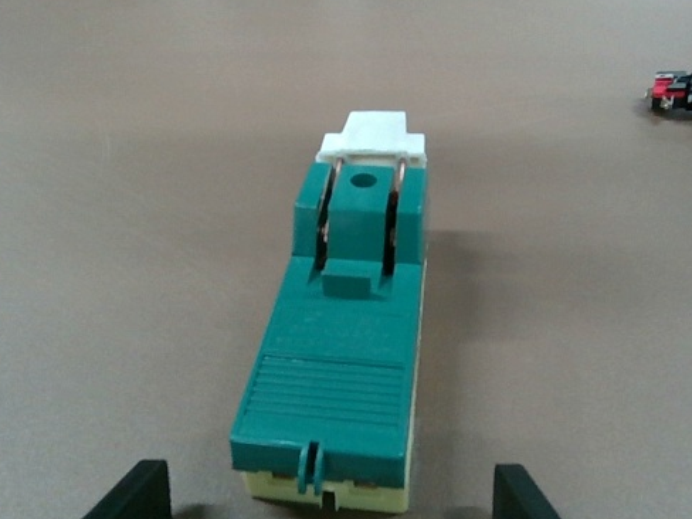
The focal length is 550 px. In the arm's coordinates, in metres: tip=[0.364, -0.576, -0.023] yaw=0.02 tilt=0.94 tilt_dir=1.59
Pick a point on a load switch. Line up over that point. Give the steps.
Load switch: pixel (343, 350)
Where the gripper would land: (334, 493)
Gap right in the picture ≈ 0.005 m
Gap up in the picture ≈ 0.020 m
Picture right, in the arm's axes = (cos(yaw), sin(yaw)) = (cos(0.02), sin(0.02)) = (1.000, 0.020)
Picture up, in the arm's axes = (-sin(yaw), cos(yaw)) = (-0.020, 1.000)
Move = gap right × picture right + gap up × picture up = 0.005 × (1.000, 0.020) + 0.020 × (-0.020, 1.000) = (0.005, 0.020) m
New position = tip + move = (0.364, -0.576) + (0.005, 0.020) = (0.369, -0.556) m
Distance to move = √(0.005² + 0.020²) = 0.021 m
Lined up already (within 0.02 m)? 0.021 ≥ 0.02, so no
